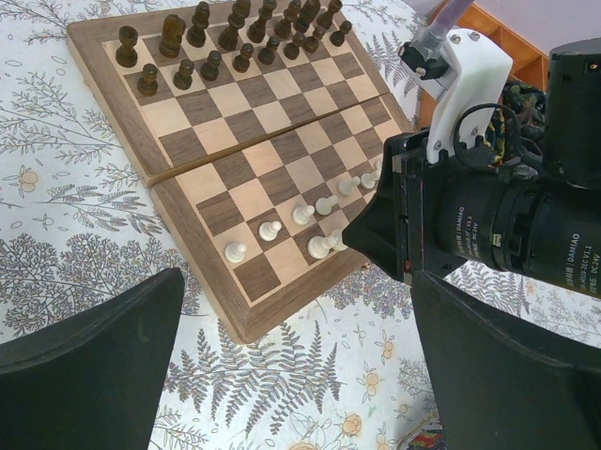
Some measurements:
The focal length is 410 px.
The Euclidean distance from the gripper fingertips to the board at x=179, y=128 is 23.4 cm.
The gap between the jaw tips and the cloth at x=36, y=233 is about 23.9 cm.
